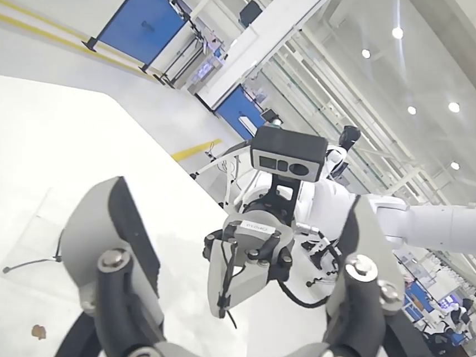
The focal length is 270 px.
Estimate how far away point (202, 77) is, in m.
5.527
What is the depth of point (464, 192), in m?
5.428
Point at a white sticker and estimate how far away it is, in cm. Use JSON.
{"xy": [247, 225], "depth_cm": 27.2}
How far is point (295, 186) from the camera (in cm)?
29.7
